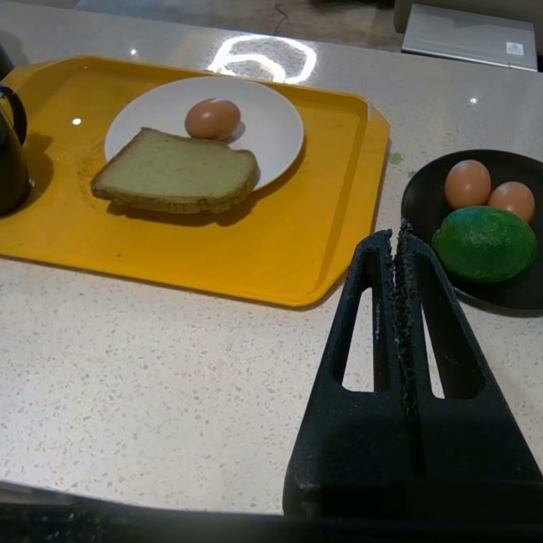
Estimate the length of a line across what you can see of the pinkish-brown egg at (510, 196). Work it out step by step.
True span ~ 3.8 cm
Opposite edges: (495, 189), (534, 207)
Apparent span = sqrt((534 - 495)**2 + (207 - 189)**2) = 43 px
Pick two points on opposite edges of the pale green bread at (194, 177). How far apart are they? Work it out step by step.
True span ~ 13.9 cm
Opposite edges: (108, 161), (252, 189)
Apparent span = sqrt((252 - 108)**2 + (189 - 161)**2) = 147 px
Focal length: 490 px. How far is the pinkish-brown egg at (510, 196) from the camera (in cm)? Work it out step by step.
Distance from the camera = focal length * true span / apparent span = 490 * 3.8 / 43 = 43.3 cm
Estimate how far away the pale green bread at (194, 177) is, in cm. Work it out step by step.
Distance from the camera = focal length * true span / apparent span = 490 * 13.9 / 147 = 46.3 cm
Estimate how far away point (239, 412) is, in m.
0.357
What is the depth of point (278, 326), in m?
0.400
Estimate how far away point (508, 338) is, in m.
0.409
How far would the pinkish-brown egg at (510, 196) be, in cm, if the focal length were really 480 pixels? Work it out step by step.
Distance from the camera = focal length * true span / apparent span = 480 * 3.8 / 43 = 42.4 cm
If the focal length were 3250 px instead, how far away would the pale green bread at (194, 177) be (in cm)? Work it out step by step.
Distance from the camera = focal length * true span / apparent span = 3250 * 13.9 / 147 = 307.3 cm
